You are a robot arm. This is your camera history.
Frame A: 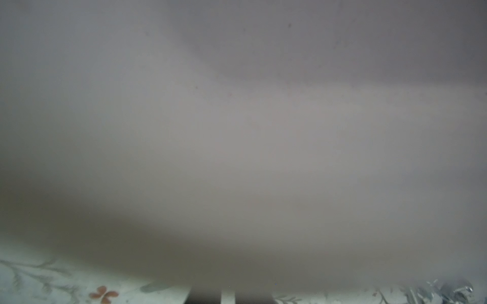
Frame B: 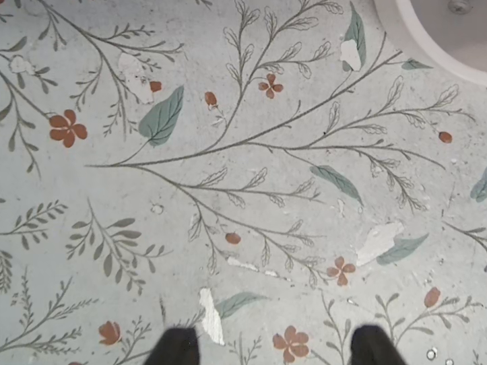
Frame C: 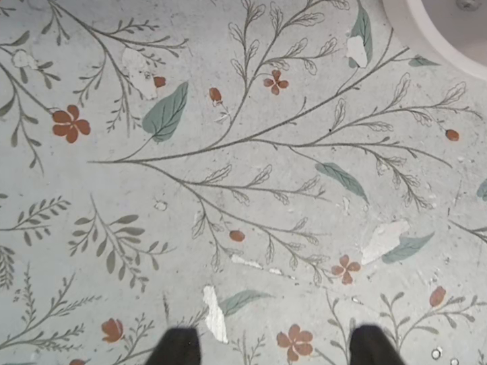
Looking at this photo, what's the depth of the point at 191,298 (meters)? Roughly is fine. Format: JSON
{"estimate_m": 0.26}
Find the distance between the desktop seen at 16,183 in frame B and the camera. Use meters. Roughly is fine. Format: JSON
{"estimate_m": 0.25}
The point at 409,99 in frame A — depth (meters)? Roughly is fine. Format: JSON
{"estimate_m": 0.08}
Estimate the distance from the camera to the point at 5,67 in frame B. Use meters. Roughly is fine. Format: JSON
{"estimate_m": 0.24}
